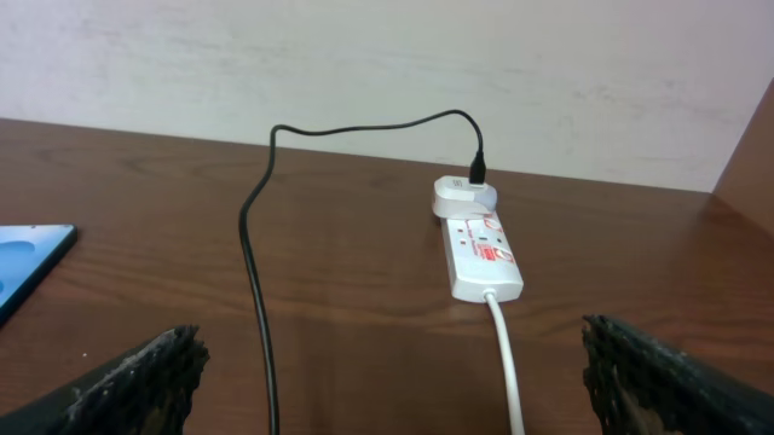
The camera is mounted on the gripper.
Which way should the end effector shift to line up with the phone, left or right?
left
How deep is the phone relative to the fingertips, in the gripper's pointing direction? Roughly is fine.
23 centimeters
